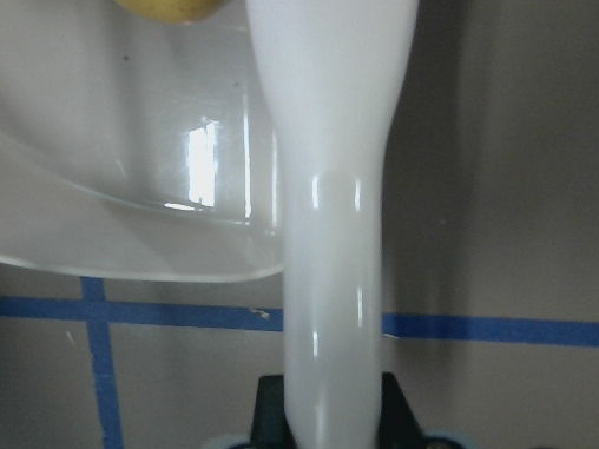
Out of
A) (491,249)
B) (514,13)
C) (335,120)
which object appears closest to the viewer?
(335,120)

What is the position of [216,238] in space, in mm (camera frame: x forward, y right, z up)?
(203, -31, -5)

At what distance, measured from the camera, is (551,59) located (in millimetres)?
177

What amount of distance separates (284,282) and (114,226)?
0.312 ft

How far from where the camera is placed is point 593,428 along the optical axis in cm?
21.4

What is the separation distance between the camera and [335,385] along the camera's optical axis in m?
0.129

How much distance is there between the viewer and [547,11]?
0.172m

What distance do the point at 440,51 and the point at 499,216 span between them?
2.39 inches

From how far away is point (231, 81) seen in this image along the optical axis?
0.622 feet

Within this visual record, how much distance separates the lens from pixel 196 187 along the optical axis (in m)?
0.203

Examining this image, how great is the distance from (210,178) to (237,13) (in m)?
0.059

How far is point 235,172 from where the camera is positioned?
0.199m

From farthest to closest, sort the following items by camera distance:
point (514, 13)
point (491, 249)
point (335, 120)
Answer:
point (491, 249)
point (514, 13)
point (335, 120)

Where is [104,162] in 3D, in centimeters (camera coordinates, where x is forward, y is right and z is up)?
(20.5, -7.4, 2.4)

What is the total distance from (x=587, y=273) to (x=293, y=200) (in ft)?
0.410

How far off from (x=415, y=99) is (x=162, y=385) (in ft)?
0.512

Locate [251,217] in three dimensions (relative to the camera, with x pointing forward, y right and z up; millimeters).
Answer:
(203, -18, 3)

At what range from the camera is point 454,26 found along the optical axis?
177mm

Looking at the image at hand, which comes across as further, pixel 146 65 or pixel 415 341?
pixel 415 341

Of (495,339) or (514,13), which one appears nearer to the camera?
(514,13)

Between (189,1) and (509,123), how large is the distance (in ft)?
0.362

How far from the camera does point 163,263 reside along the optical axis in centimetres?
19.4

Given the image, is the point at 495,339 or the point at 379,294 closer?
the point at 379,294
